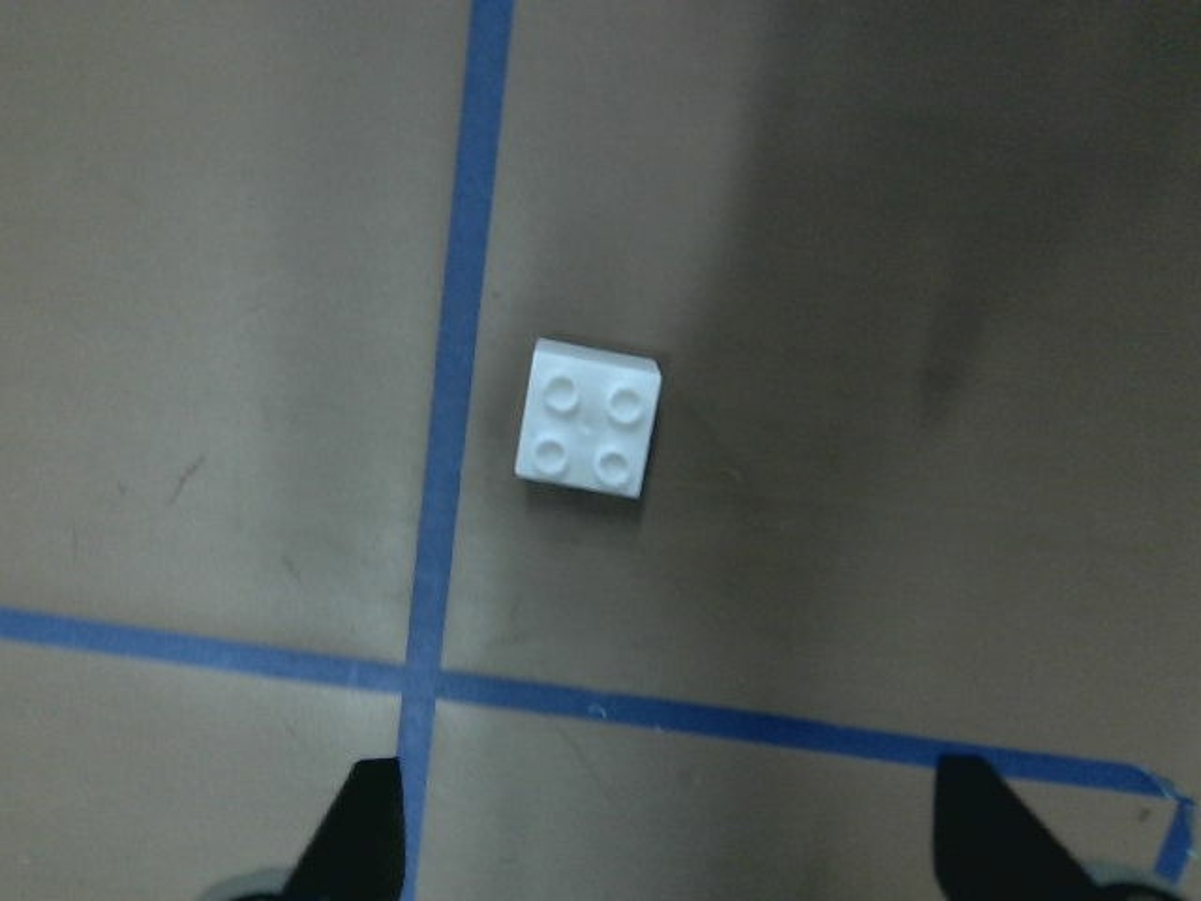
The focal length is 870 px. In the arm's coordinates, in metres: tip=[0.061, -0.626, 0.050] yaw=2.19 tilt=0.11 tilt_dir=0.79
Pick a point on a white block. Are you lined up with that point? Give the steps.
White block: at (590, 398)
Spot straight below the gripper: (648, 610)
Error right in the image ≈ -0.014 m
Error up in the image ≈ 0.058 m
Image right, in the arm's axes = (cos(yaw), sin(yaw)) = (cos(2.19), sin(2.19)) = (-0.580, 0.814)
Image up, in the arm's axes = (-sin(yaw), cos(yaw)) = (-0.814, -0.580)
Move = error right × image right + error up × image up = -0.014 × (-0.580, 0.814) + 0.058 × (-0.814, -0.580) = (-0.039, -0.045) m
Goal = tip + move = (0.061, -0.626) + (-0.039, -0.045) = (0.022, -0.671) m
Length of the move = √((-0.039)² + (-0.045)²) = 0.060 m
Lined up (within 0.02 m)? 0.060 ≥ 0.02, so no
